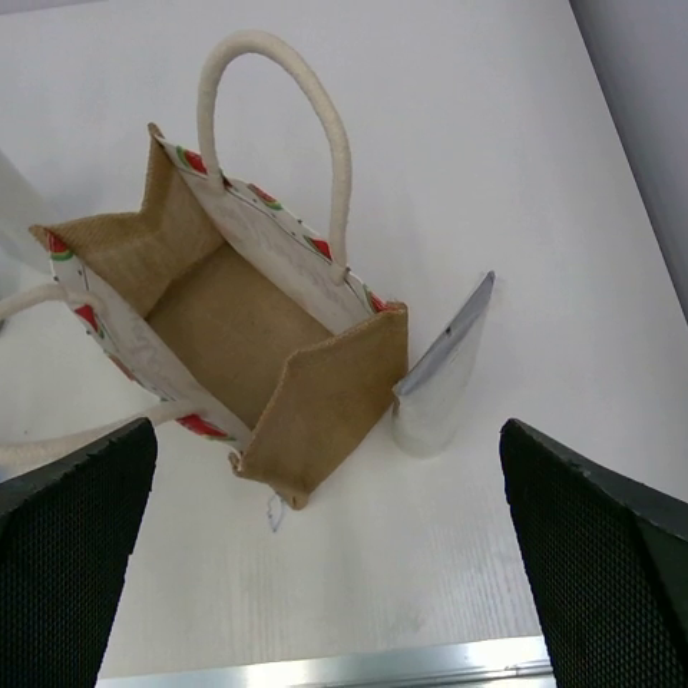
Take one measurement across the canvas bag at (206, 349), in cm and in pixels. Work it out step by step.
True size ≈ 24.6 cm
Endpoints: (71, 221), (332, 469)
Apparent size = √((332 - 71)² + (469 - 221)²) = 360 px
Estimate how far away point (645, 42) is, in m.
0.516
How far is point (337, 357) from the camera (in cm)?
32.1
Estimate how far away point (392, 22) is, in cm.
60.3
